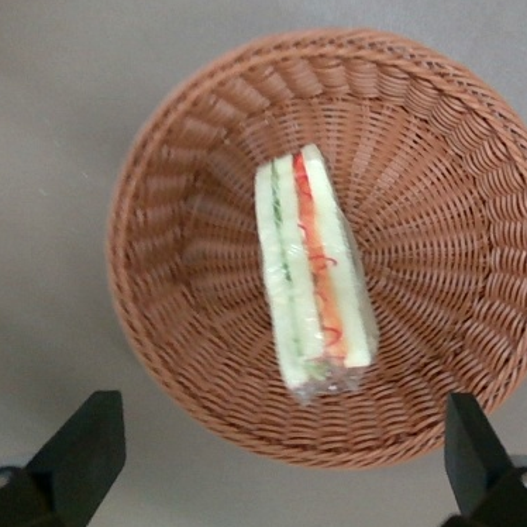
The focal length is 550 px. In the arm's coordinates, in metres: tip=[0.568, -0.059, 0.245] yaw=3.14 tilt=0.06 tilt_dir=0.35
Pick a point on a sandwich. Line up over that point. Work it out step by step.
Sandwich: at (313, 274)
Going straight down, the gripper lands at: (321, 271)
Error right in the picture ≈ -0.004 m
Error up in the picture ≈ -0.001 m
Picture right, in the arm's axes = (cos(yaw), sin(yaw)) = (cos(3.14), sin(3.14)) = (-1.000, 0.002)
Picture up, in the arm's axes = (-sin(yaw), cos(yaw)) = (-0.002, -1.000)
Move = error right * picture right + error up * picture up = -0.004 * (-1.000, 0.002) + (-0.001) * (-0.002, -1.000) = (0.004, 0.001) m
Target = tip + move = (0.568, -0.059) + (0.004, 0.001) = (0.572, -0.058) m
Length of the move = sqrt(0.004^2 + 0.001^2) = 0.004 m
Lined up to begin with (within 0.02 m)? 0.004 < 0.02, so yes
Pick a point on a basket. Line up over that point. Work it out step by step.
Basket: at (438, 247)
Going straight down, the gripper lands at: (321, 271)
Error right in the picture ≈ 0.077 m
Error up in the picture ≈ -0.006 m (measured in the arm's xy plane; from this camera angle, the point appears above the landing spot)
Picture right, in the arm's axes = (cos(yaw), sin(yaw)) = (cos(3.14), sin(3.14)) = (-1.000, 0.002)
Picture up, in the arm's axes = (-sin(yaw), cos(yaw)) = (-0.002, -1.000)
Move = error right * picture right + error up * picture up = 0.077 * (-1.000, 0.002) + (-0.006) * (-0.002, -1.000) = (-0.077, 0.006) m
Target = tip + move = (0.568, -0.059) + (-0.077, 0.006) = (0.491, -0.053) m
Length of the move = sqrt((-0.077)^2 + 0.006^2) = 0.077 m
Lined up to begin with (within 0.02 m)? 0.077 >= 0.02, so no
